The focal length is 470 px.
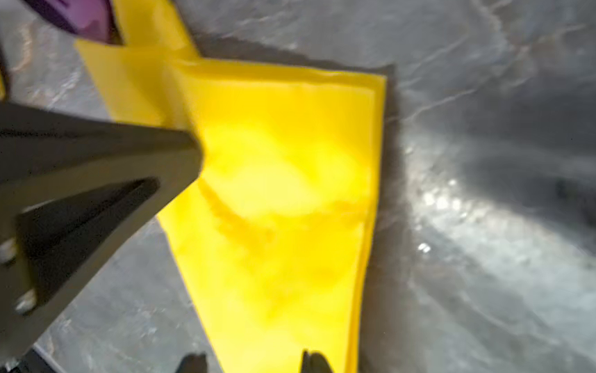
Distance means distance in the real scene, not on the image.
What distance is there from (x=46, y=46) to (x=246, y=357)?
16.6 centimetres

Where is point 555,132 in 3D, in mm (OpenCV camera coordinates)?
(52, -11, 100)

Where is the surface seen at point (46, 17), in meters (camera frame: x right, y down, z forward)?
(-0.098, -0.061, 0.166)

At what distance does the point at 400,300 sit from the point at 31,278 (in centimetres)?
10.9

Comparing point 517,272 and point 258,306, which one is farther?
point 258,306

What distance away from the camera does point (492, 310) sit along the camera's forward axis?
0.13 meters

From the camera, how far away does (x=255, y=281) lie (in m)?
0.15

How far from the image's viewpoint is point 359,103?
0.12 m

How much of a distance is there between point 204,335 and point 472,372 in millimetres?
126

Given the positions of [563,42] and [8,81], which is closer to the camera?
[563,42]

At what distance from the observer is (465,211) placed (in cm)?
11.9

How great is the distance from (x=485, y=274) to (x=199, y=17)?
0.11 m

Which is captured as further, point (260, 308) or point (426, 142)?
point (260, 308)

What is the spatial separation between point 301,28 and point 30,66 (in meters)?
0.18

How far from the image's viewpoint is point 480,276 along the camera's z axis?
12.5 centimetres

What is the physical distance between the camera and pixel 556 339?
0.12m

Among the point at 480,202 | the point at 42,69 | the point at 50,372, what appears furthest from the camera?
the point at 50,372

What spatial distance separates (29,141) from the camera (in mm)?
118

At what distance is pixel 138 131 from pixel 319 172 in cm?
5.9

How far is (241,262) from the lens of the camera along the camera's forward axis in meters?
0.16

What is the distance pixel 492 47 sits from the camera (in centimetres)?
9.9

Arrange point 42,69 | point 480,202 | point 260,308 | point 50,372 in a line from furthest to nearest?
point 50,372
point 42,69
point 260,308
point 480,202

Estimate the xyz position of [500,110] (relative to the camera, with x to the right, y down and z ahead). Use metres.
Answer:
(0.043, -0.016, 0.104)
